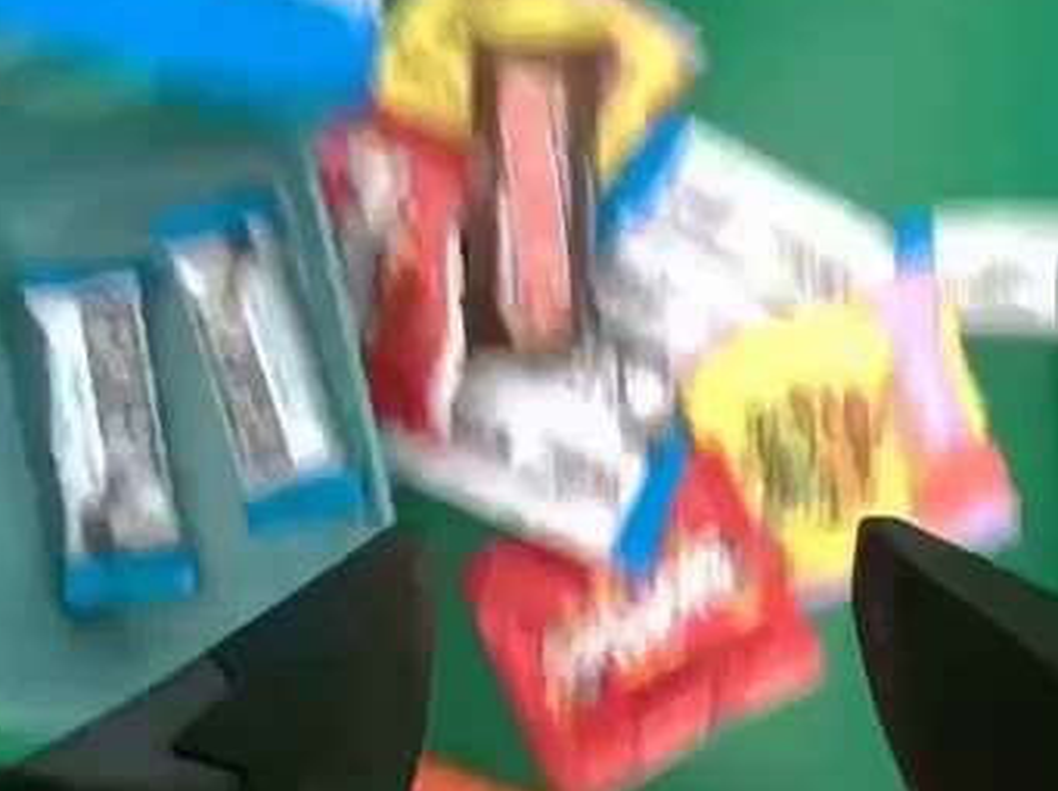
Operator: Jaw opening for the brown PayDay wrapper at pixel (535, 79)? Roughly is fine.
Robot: 0.03m.
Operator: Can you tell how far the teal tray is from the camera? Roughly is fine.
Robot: 0.26m.
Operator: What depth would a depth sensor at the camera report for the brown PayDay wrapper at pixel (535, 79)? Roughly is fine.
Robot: 0.27m.
